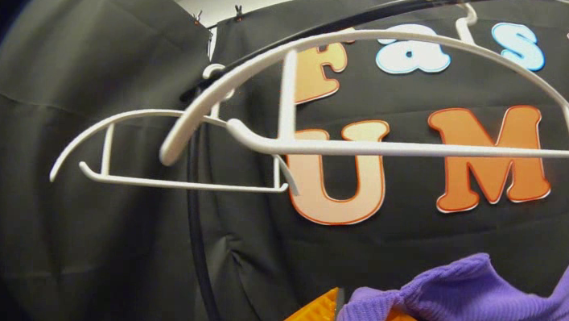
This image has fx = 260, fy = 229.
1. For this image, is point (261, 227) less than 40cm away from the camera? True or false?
False
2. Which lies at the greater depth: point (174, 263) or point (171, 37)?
Point (171, 37)
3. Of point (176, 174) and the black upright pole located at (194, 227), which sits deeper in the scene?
Point (176, 174)
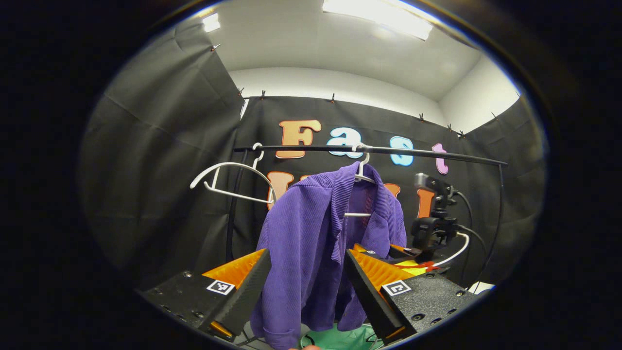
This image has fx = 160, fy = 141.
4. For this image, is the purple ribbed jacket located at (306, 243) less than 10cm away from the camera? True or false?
False
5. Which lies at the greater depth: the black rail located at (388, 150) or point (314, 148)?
Point (314, 148)
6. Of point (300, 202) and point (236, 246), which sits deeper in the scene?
Point (236, 246)
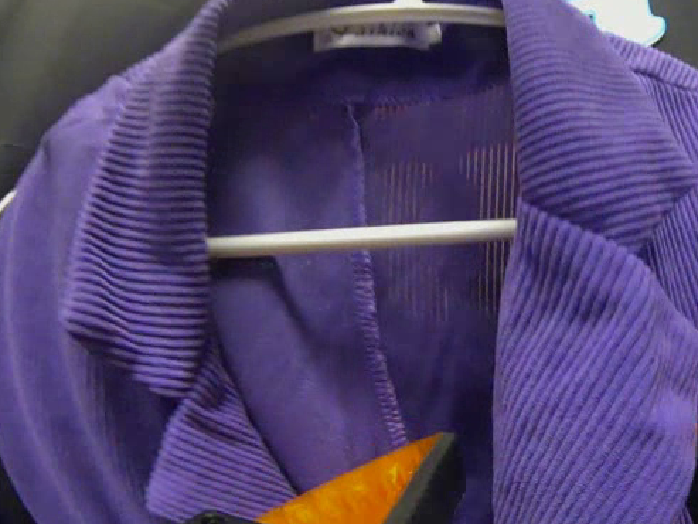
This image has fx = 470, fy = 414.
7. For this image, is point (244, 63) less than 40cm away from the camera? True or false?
True
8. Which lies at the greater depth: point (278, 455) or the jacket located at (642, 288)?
Point (278, 455)
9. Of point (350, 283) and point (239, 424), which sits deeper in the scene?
Point (350, 283)
